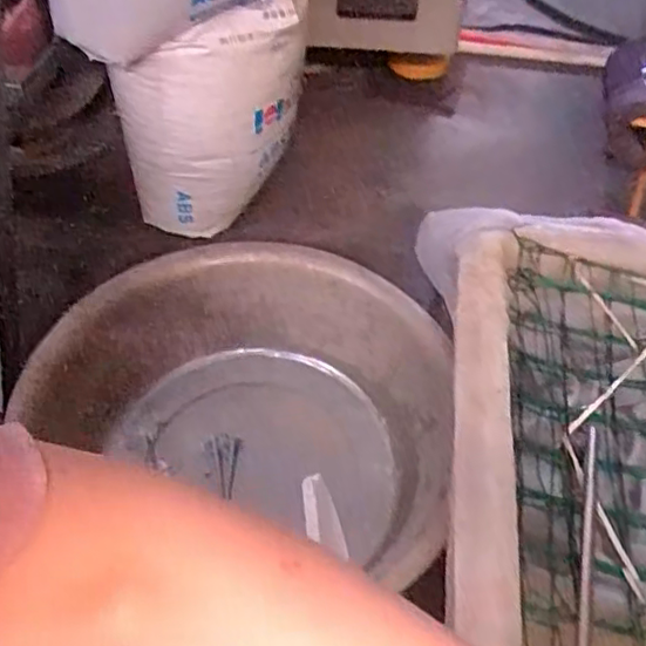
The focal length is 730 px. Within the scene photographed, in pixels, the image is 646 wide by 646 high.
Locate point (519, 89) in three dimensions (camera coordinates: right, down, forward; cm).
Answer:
(43.5, -51.6, 160.7)

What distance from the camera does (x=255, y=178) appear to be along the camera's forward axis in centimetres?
125.1

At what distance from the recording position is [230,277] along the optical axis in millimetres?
1075

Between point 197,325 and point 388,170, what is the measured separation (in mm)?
579

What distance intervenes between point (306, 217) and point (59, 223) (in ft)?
1.54

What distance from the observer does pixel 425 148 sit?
4.994ft

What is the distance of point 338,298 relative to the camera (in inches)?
41.53

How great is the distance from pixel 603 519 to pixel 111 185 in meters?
0.98

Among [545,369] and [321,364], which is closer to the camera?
[545,369]

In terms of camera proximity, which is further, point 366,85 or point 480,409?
point 366,85

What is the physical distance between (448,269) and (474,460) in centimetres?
44.5

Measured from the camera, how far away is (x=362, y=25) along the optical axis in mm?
1418

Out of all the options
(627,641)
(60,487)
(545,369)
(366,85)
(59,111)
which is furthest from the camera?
(366,85)

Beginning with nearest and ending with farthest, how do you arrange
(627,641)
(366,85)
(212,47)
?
(627,641) → (212,47) → (366,85)

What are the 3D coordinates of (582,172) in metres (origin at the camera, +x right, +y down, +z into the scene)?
(0.527, -0.305, 1.481)

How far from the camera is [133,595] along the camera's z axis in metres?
0.27

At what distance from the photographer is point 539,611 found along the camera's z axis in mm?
706

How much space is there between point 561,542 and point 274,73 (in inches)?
32.24

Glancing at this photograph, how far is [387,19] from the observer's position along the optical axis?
1.41 meters

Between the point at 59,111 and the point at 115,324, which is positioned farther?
the point at 59,111

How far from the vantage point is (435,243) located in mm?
1080

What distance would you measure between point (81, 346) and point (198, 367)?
17.9cm

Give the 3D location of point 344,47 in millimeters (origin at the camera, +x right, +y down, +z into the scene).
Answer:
(43, -556, 1466)
